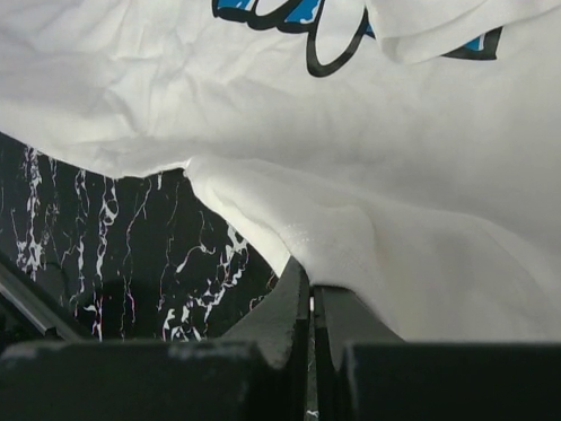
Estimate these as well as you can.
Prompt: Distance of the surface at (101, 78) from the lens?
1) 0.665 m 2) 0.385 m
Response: 2) 0.385 m

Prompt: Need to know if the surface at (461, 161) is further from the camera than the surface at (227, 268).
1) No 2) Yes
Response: 1) No

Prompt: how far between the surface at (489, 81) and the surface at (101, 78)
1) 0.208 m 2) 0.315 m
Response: 2) 0.315 m

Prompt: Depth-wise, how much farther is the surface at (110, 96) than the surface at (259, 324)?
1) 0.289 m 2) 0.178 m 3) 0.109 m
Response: 1) 0.289 m

